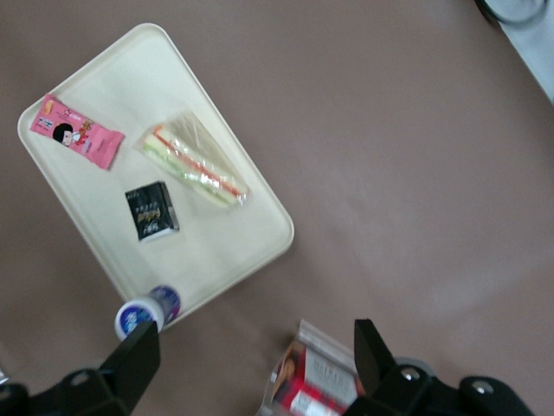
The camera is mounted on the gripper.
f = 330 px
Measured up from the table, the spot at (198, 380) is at 0cm.
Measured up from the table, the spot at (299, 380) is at 11cm.
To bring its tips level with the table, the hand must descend 32cm.
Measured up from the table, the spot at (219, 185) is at 3cm.
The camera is 47cm above the table.
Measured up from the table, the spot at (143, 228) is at 3cm.
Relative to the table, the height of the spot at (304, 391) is 11cm.
